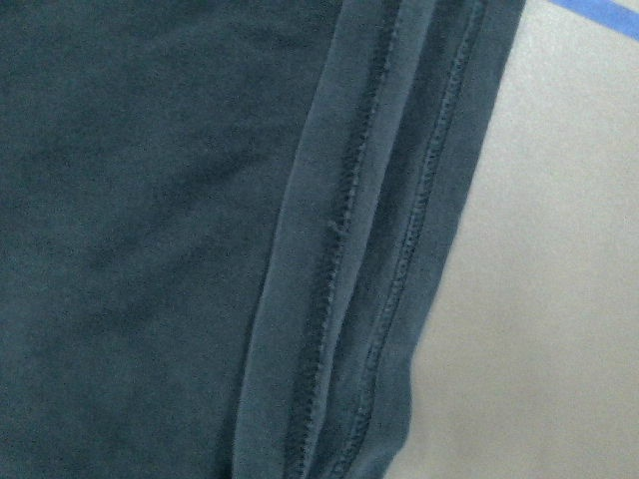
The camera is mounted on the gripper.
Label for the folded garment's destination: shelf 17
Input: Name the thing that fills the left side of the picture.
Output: dark blue-grey fabric
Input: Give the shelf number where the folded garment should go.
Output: shelf 17
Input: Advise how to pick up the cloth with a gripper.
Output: pinch the hemmed edge and lift gently
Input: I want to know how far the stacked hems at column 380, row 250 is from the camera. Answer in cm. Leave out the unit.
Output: 15.5
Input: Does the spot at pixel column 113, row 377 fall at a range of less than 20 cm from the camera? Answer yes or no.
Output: yes
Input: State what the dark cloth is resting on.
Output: The dark cloth is on a pale, light-coloured surface.
